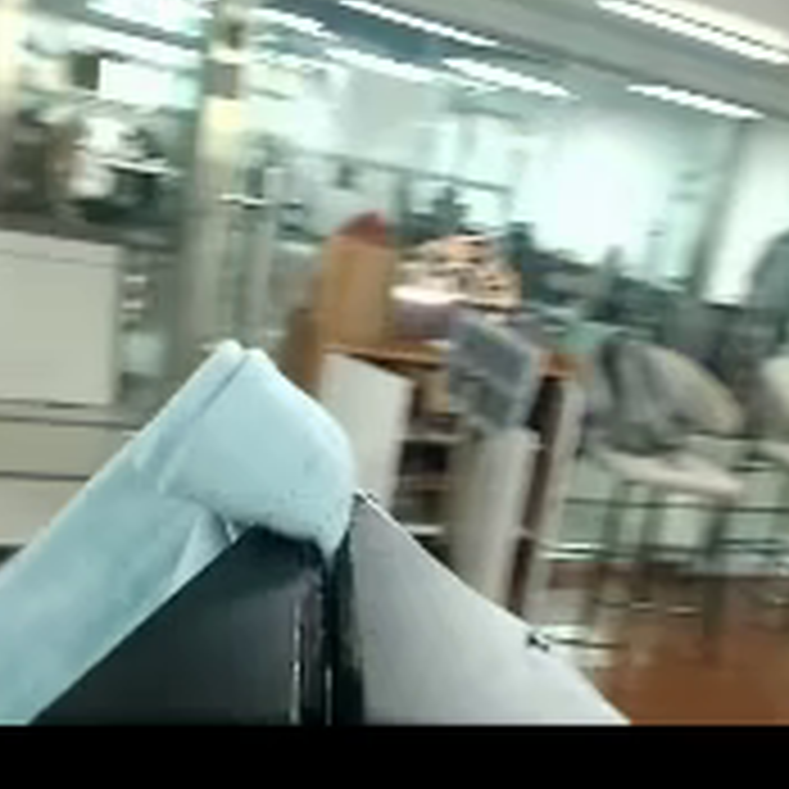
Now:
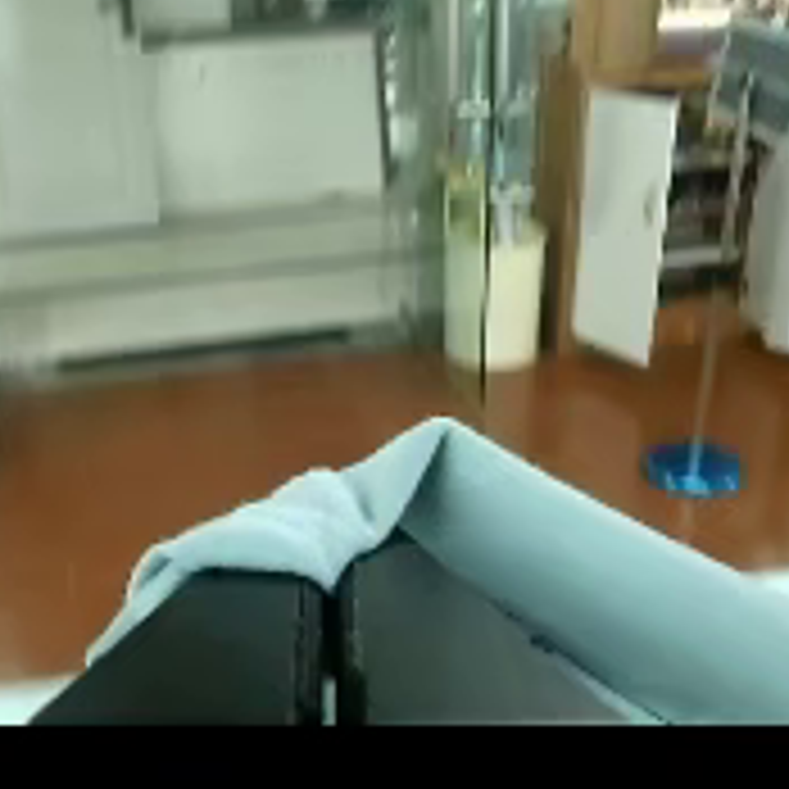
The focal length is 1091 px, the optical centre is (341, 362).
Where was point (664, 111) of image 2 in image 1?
[394, 388]
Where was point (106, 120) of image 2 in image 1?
out of view
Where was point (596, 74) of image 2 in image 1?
[336, 341]
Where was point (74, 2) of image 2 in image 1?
out of view
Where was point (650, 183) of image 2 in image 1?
[372, 453]
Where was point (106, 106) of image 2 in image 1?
out of view
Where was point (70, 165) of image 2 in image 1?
out of view
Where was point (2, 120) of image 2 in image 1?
out of view
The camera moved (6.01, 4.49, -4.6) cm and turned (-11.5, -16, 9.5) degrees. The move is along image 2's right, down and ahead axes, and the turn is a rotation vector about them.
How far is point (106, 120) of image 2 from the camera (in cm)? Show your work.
In image 1: out of view, so can't triangulate
Depth ≈ 248.1 cm
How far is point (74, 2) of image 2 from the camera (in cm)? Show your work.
In image 1: out of view, so can't triangulate
Depth ≈ 236.1 cm
